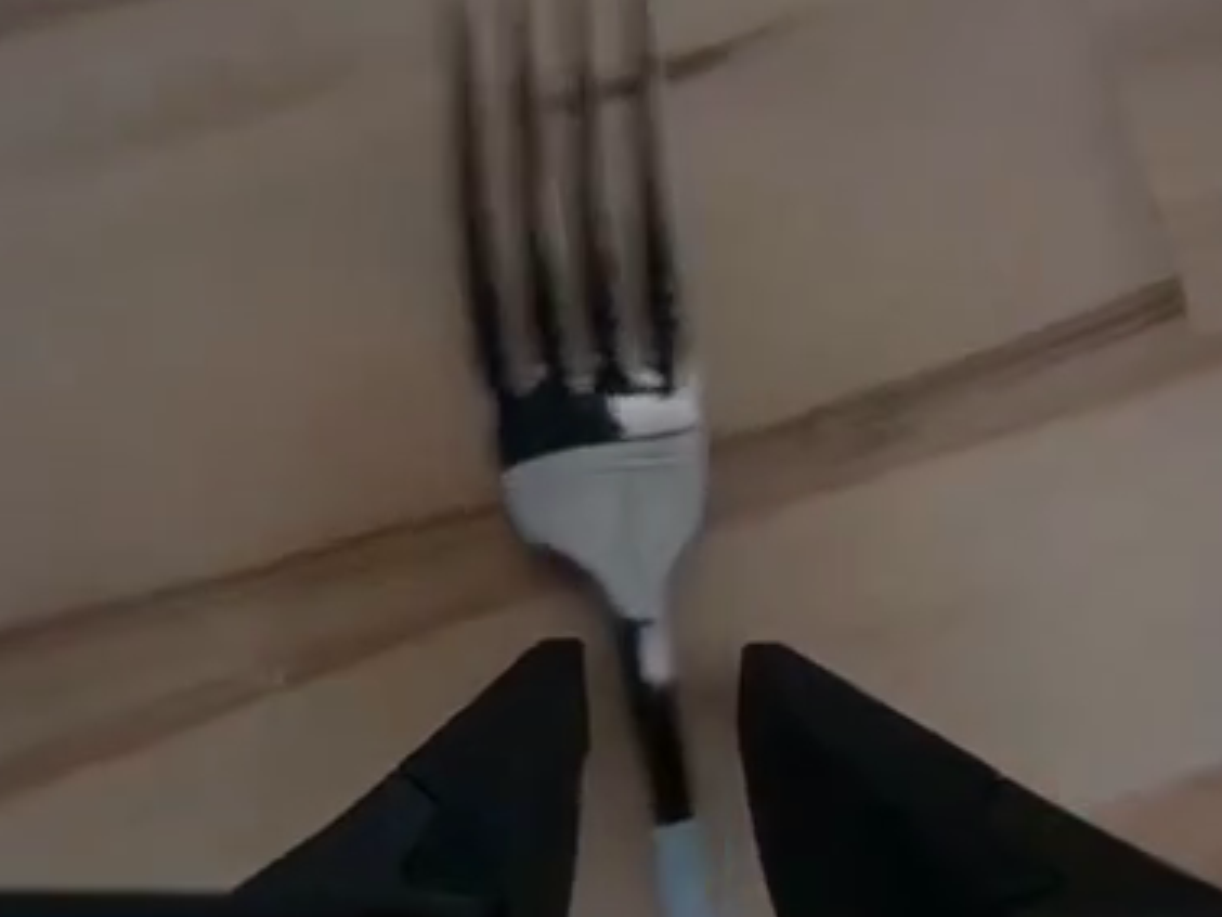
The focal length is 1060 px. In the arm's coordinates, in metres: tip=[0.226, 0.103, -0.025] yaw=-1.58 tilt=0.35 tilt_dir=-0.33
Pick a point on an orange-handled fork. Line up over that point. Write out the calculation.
Orange-handled fork: pixel (602, 476)
Where the gripper would land: (673, 698)
Gap right in the image ~ -0.008 m
Gap up in the image ~ 0.023 m
Image right, in the arm's axes = (cos(yaw), sin(yaw)) = (cos(-1.58), sin(-1.58)) = (-0.009, -1.000)
Image up, in the arm's axes = (-sin(yaw), cos(yaw)) = (1.000, -0.009)
Move = gap right * image right + gap up * image up = -0.008 * (-0.009, -1.000) + 0.023 * (1.000, -0.009) = (0.023, 0.008) m
Goal = tip + move = (0.226, 0.103) + (0.023, 0.008) = (0.249, 0.111) m
Length of the move = sqrt(0.023**2 + 0.008**2) = 0.024 m
Lined up before the move (within 0.02 m)? 0.024 >= 0.02, so no
